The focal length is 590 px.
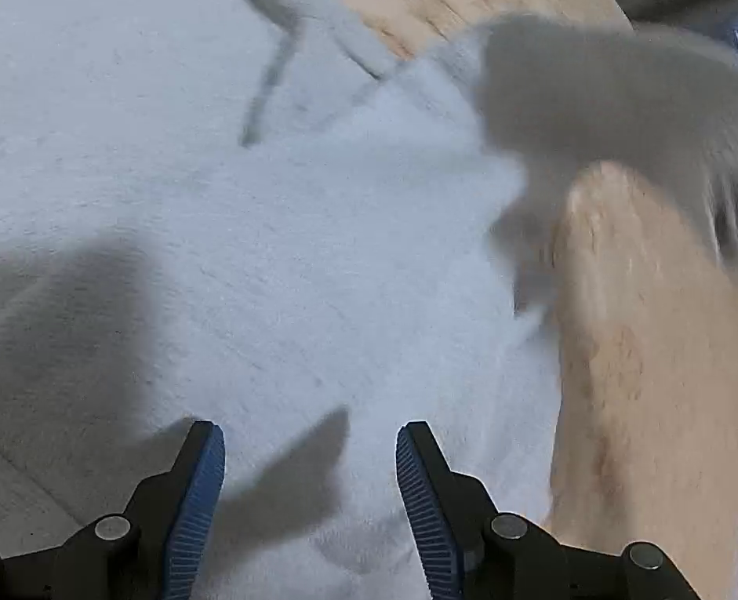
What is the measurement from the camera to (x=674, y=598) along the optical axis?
6.4cm

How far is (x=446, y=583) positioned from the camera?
78mm

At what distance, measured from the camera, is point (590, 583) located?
0.07m

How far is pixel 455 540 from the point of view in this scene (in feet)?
0.27

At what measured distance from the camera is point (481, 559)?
0.08m

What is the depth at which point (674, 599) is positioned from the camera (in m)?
0.06

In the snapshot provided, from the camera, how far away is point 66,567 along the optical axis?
65 mm
